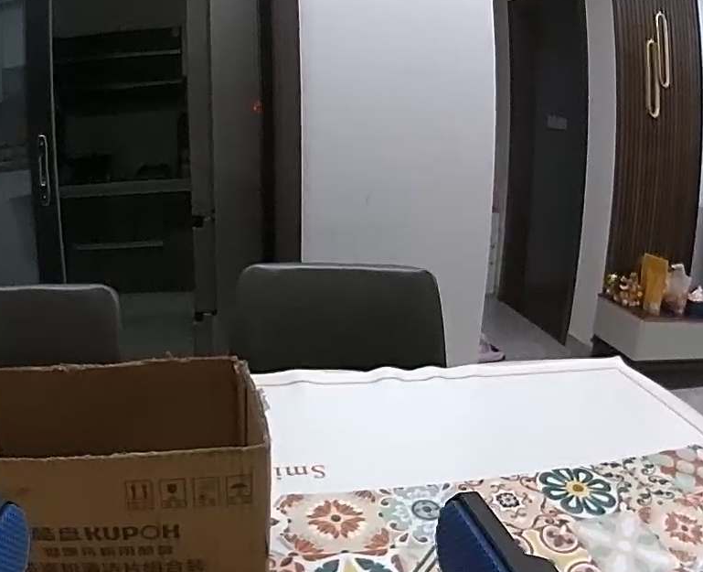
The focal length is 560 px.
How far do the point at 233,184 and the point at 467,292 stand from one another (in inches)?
32.01

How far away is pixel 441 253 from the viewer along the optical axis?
171.7 cm

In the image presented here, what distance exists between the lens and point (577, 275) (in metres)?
3.049

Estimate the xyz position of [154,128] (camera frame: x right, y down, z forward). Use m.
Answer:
(-1.228, -1.041, 3.383)

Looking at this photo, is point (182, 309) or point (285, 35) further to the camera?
point (182, 309)

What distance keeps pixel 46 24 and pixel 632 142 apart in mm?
2640

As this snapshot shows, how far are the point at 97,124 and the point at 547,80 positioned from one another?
286.5cm

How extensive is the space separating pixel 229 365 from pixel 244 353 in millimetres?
506

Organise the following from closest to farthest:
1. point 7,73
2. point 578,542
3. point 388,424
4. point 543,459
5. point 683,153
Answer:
point 578,542, point 543,459, point 388,424, point 7,73, point 683,153

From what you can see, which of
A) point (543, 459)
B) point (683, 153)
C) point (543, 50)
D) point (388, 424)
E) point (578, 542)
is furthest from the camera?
point (543, 50)

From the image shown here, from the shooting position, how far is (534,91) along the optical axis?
342.5cm

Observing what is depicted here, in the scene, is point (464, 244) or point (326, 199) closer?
point (326, 199)

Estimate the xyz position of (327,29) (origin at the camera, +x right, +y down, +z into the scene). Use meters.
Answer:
(-0.037, -0.716, 1.468)

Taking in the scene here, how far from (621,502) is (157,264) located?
3.251 meters

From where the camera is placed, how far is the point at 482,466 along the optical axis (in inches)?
23.56

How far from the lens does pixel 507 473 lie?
583 millimetres

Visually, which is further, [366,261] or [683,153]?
[683,153]

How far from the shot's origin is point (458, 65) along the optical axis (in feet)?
5.173

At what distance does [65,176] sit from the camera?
3249mm

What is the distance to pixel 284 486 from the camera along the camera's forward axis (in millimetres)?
541

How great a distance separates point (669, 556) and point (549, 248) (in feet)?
10.242

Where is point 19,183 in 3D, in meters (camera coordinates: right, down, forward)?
(-0.986, -0.338, 1.481)

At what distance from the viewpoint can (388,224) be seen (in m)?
1.655
